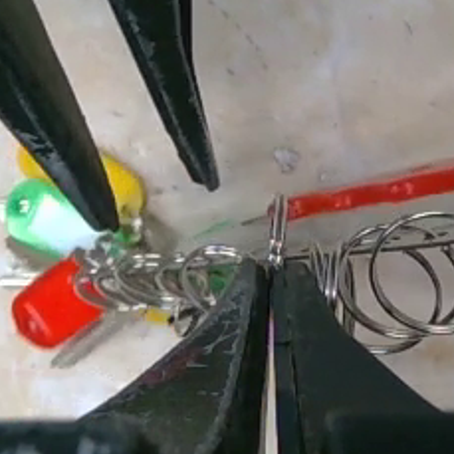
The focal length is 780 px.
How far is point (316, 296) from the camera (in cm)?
12.2
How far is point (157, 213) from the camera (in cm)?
26.9
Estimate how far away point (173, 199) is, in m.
0.269
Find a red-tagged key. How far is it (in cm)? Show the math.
Position in the image: (48, 312)
Edge pixels: (35, 278), (71, 335)
Span in the image = √((71 - 35)² + (335 - 278)²) = 67 px
Actual span ≈ 2.2 cm
Distance = focal length · actual span / span in the image = 780 · 2.2 / 67 = 25.6 cm
